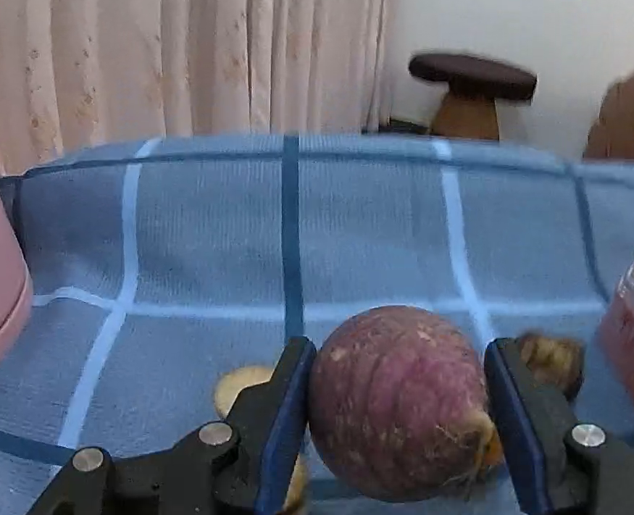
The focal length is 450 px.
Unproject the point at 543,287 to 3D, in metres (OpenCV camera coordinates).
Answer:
(0.145, 0.021, 0.261)

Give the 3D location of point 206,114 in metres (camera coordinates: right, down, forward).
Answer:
(-0.345, -0.423, 1.281)

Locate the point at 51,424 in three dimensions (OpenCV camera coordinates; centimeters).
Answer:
(-13.0, 7.9, 17.5)

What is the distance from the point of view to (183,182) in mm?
273

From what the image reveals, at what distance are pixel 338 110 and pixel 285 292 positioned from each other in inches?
75.66

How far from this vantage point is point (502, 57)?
214.9 centimetres

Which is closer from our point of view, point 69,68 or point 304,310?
point 304,310

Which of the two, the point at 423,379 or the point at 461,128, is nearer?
the point at 423,379

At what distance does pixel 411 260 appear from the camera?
267 millimetres

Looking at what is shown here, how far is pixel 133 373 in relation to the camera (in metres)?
0.207

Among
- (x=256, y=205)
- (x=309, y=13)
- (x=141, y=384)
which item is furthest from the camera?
(x=309, y=13)

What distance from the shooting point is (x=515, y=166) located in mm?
291

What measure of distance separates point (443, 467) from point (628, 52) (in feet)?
8.522

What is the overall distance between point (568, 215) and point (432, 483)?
25.9 cm

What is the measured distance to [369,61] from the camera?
6.853ft

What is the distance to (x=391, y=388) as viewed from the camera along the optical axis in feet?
0.297

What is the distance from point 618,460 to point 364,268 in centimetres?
20.6

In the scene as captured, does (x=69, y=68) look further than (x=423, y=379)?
Yes

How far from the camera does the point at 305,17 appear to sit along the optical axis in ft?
4.884

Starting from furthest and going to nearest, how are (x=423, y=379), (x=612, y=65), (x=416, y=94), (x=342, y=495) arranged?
1. (x=416, y=94)
2. (x=612, y=65)
3. (x=342, y=495)
4. (x=423, y=379)

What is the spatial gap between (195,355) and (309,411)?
0.445 feet

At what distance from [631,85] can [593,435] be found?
6.041 ft

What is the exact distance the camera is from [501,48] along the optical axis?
2.125 m
